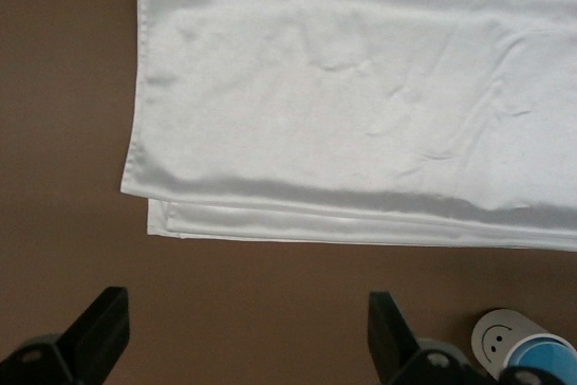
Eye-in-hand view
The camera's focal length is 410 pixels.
> How should the jaws travel relative to themselves to get to the cloth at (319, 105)?
Right: 2.7 inches, up: 3.7 inches, forward: 15.3 inches.
